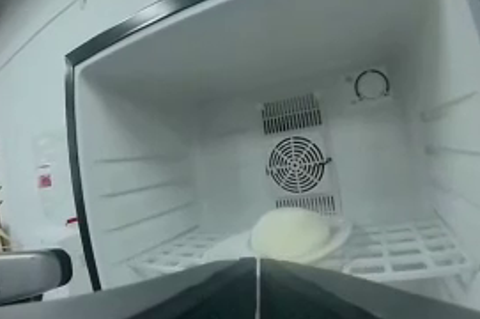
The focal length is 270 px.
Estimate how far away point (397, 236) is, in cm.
25.9
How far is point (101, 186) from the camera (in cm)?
27.4
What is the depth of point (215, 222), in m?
0.426
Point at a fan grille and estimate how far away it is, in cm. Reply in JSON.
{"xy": [296, 163], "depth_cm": 37.2}
